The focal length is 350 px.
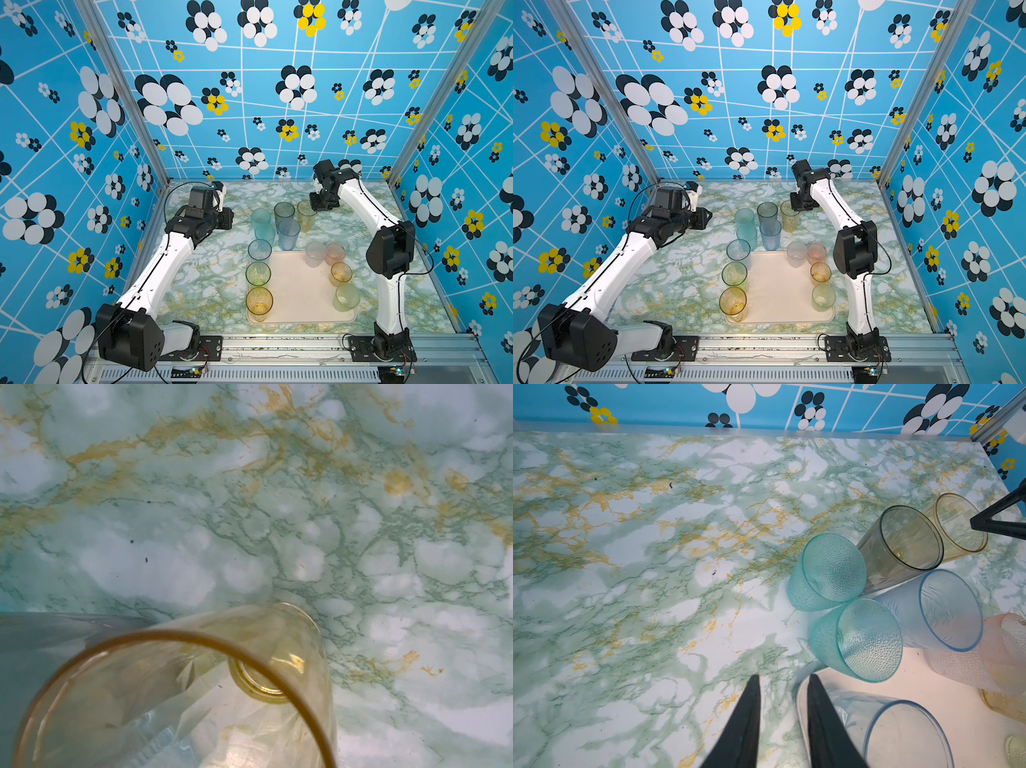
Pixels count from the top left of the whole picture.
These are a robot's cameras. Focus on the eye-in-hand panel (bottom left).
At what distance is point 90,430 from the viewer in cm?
24.4

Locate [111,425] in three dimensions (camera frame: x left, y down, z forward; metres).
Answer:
(0.082, -0.083, 0.241)

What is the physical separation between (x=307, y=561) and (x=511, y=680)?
0.478 ft

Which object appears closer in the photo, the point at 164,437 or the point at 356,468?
the point at 356,468

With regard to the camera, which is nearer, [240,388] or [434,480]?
[434,480]

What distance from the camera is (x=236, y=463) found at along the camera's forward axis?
223 mm

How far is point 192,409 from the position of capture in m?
0.227

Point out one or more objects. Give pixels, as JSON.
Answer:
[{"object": "amber tumbler", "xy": [174, 736]}]

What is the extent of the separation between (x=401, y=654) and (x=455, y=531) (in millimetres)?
78

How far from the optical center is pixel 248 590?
0.226 metres

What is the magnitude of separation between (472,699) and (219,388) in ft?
0.775

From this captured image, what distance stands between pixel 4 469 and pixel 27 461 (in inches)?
0.65

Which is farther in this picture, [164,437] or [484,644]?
[164,437]

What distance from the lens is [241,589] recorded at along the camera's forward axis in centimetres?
22.7

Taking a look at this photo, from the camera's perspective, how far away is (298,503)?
0.215 meters

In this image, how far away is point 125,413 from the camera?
0.238 meters

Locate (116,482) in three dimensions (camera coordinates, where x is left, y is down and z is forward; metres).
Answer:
(0.081, -0.052, 0.242)

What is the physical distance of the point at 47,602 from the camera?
0.259m
